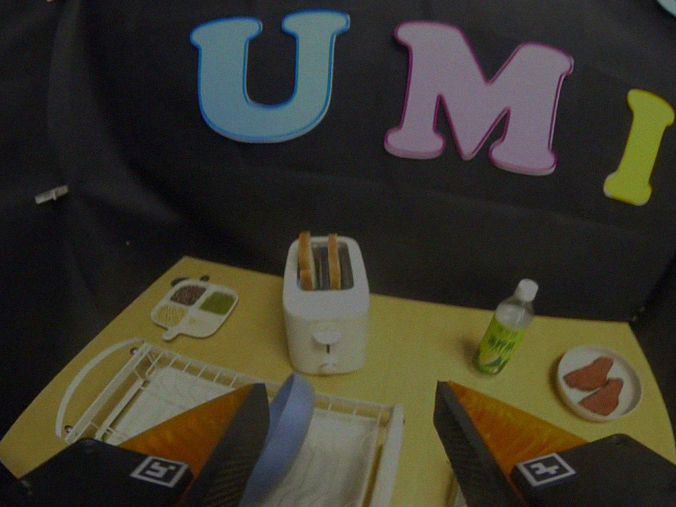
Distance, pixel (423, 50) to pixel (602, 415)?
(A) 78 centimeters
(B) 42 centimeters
(A)
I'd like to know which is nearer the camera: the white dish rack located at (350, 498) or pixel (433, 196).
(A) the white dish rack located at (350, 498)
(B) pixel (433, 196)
(A)
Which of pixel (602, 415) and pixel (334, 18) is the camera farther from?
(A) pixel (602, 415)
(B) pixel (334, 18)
(B)
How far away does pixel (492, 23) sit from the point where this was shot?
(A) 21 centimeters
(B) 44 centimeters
(B)
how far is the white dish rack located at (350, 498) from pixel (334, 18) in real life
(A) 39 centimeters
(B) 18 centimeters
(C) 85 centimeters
(C)
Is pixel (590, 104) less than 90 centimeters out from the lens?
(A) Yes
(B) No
(A)
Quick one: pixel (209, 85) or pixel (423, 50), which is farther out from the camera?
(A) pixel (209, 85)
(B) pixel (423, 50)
(A)
